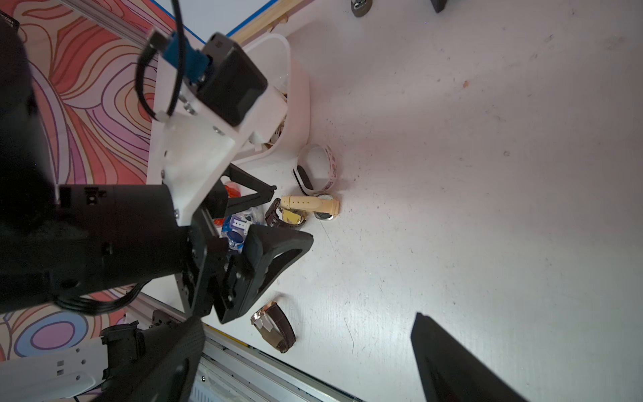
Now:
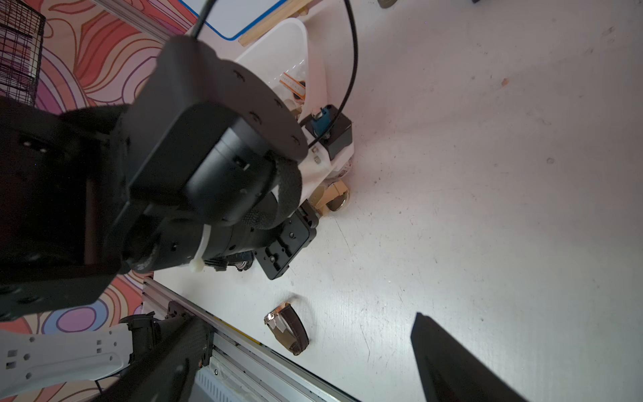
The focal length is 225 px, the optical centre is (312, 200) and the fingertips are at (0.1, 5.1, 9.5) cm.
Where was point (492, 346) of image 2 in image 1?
[464, 327]
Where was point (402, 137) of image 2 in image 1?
[377, 136]
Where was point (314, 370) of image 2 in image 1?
[302, 367]
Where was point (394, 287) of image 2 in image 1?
[375, 278]
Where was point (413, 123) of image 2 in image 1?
[387, 123]
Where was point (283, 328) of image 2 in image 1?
[270, 328]
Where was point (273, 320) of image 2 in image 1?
[260, 320]
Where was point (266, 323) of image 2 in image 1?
[253, 323]
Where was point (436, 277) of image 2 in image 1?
[412, 266]
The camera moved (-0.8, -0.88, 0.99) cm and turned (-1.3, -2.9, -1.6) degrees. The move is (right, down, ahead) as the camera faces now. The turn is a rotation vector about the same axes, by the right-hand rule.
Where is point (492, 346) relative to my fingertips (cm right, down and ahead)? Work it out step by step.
Same point in image 1: (464, 327)
Lens distortion: small
With the camera's turn undone = (464, 327) rotated by (1.3, 2.9, 1.6) degrees = (475, 329)
Disparity in x = 475 - 492 = -17 px
Pixels from centre = 475 - 312 = 163 px
Depth = (focal length * move right - pixels from centre * move ahead) / disparity = (225 * (-0.8) - 163 * 0.99) / (-17) = (-180 - 161.37) / (-17) = -341.37 / (-17) = 20.1 cm
Right of the camera ~ 16.2 cm
Down from the camera ~ 12.2 cm
Offset = (right, down, depth) - fingertips = (16.2, 12.2, 20.1) - (0.1, 5.1, 9.5) = (16.1, 7.1, 10.6) cm
Between the fingers? no
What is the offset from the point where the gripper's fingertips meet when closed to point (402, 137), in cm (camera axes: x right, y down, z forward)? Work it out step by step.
Same point in image 1: (377, 136)
Lens distortion: small
With the camera's turn undone = (377, 136) rotated by (1.3, 2.9, 1.6) degrees = (392, 131)
Disparity in x = 392 - 402 = -10 px
Pixels from centre = 392 - 312 = 80 px
Depth = (focal length * move right - pixels from centre * move ahead) / disparity = (225 * (-0.8) - 80 * 0.99) / (-10) = (-180 - 79.2) / (-10) = -259.2 / (-10) = 25.9 cm
Right of the camera ~ 10.4 cm
Down from the camera ~ -6.8 cm
Offset = (right, down, depth) - fingertips = (10.4, -6.8, 25.9) - (0.1, 5.1, 9.5) = (10.3, -11.9, 16.4) cm
Between the fingers? no
